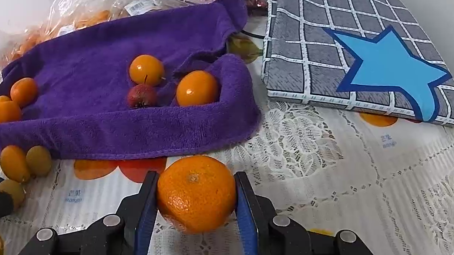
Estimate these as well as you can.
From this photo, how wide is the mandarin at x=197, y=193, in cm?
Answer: 3.7 centimetres
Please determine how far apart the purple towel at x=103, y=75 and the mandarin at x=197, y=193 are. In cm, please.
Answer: 20.8 centimetres
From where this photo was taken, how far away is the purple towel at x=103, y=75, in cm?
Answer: 25.1 centimetres
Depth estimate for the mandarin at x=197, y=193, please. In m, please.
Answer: 0.096 metres
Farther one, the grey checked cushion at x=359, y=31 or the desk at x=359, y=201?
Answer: the grey checked cushion
